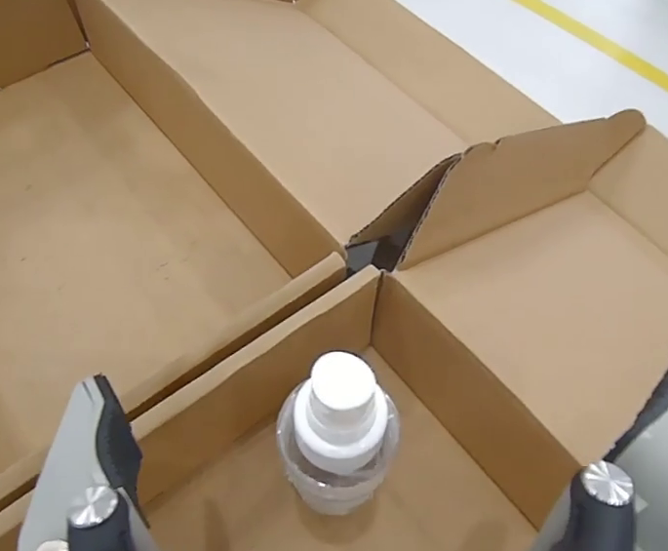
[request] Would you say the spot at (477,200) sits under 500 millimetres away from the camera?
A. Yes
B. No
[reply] A. Yes
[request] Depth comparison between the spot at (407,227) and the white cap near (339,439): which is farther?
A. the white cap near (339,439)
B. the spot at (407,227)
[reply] B. the spot at (407,227)
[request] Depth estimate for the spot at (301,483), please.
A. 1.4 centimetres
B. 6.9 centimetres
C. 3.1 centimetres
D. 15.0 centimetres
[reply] D. 15.0 centimetres
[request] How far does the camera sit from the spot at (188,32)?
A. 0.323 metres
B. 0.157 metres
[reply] A. 0.323 metres
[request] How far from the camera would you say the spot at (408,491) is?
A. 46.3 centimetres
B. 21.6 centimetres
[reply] B. 21.6 centimetres
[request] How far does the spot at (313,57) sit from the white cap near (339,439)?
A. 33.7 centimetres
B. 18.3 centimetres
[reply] A. 33.7 centimetres
